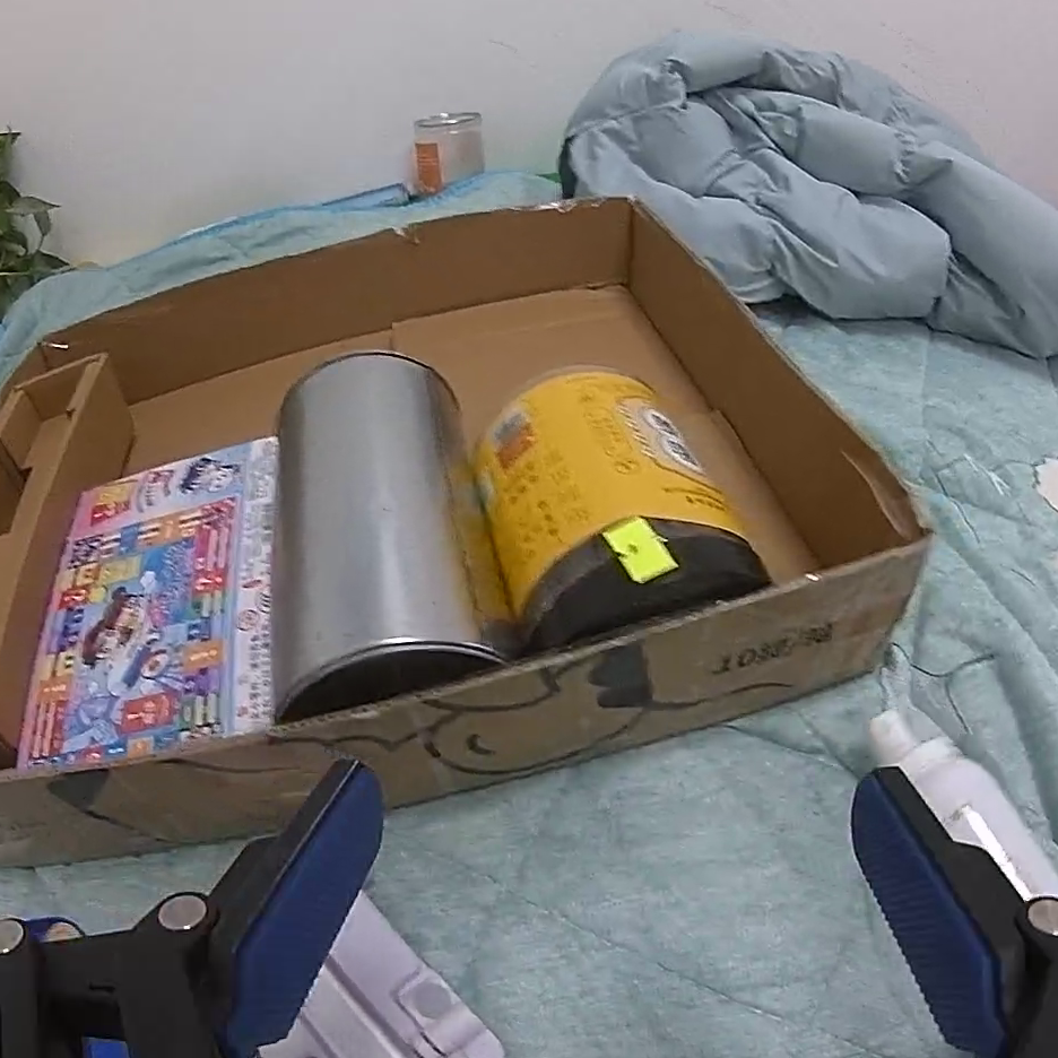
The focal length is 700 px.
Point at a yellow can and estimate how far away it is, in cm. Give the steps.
Position in the image: (588, 475)
Edge pixels: (490, 532), (704, 469)
Size in the image = sqrt((704 - 490)^2 + (532 - 469)^2) = 223 px
Actual size ≈ 7.3 cm
Distance from the camera = focal length * actual size / size in the image = 700 * 7.3 / 223 = 22.9 cm
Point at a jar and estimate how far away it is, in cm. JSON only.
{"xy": [449, 153], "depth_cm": 67.0}
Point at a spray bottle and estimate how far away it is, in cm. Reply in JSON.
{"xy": [961, 791], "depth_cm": 19.6}
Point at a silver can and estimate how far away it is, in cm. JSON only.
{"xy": [367, 520], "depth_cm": 20.6}
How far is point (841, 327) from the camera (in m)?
0.460
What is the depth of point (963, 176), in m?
0.383
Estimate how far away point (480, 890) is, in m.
0.210
